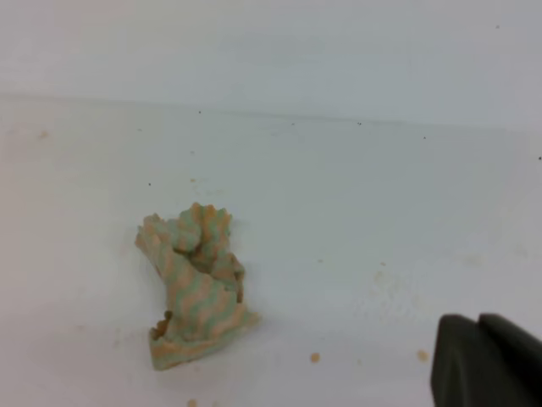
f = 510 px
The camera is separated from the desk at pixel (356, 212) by 0.462m.
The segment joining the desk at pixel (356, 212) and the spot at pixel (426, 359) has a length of 0.159m.
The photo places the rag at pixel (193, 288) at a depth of 0.318m.
